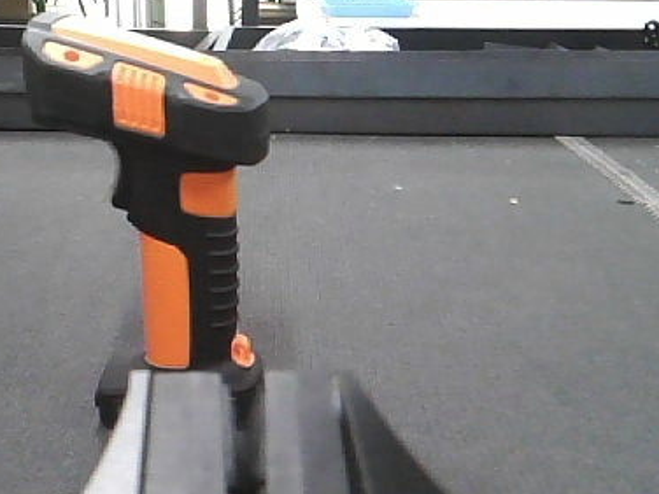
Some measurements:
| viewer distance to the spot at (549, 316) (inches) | 22 |
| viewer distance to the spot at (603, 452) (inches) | 17 |
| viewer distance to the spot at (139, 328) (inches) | 20 |
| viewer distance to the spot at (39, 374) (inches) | 18 |
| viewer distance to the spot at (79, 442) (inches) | 16 |
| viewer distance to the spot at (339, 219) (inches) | 27 |
